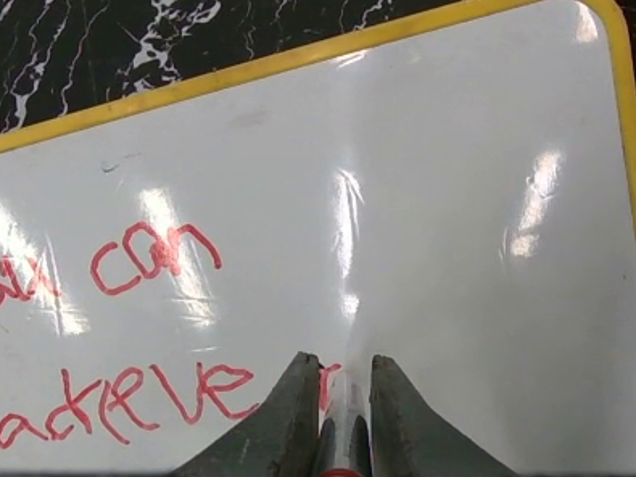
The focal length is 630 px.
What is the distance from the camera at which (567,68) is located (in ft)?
0.62

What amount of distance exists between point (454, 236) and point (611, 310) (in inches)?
2.27

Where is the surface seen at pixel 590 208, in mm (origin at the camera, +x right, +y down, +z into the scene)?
(86, -10, 196)

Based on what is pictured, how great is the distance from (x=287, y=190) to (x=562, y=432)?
0.12 m

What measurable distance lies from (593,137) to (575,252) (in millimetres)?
36

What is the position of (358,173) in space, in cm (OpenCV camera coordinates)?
(1.3, -2.1, 20.6)

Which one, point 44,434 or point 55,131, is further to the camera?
point 44,434

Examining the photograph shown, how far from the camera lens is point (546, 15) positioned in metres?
0.19

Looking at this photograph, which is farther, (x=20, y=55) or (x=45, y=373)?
(x=20, y=55)

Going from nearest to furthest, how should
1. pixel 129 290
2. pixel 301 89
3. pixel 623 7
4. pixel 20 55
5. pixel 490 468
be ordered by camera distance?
pixel 490 468 → pixel 301 89 → pixel 129 290 → pixel 623 7 → pixel 20 55

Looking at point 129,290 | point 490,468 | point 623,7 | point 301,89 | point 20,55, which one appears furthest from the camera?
point 20,55

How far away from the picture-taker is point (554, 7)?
18.7 centimetres

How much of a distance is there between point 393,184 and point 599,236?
6.8 cm

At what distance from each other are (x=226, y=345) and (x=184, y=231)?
4.3cm

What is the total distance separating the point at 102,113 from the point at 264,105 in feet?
0.18

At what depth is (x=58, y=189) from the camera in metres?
0.22

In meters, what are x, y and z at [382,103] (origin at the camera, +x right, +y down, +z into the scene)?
(0.020, -0.042, 0.200)

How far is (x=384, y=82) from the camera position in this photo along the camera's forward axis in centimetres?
19.9

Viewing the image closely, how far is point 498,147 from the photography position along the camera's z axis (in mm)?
197

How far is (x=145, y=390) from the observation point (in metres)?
0.24

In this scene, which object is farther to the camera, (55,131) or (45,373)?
(45,373)

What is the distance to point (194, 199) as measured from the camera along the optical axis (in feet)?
0.71

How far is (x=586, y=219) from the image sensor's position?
0.20m
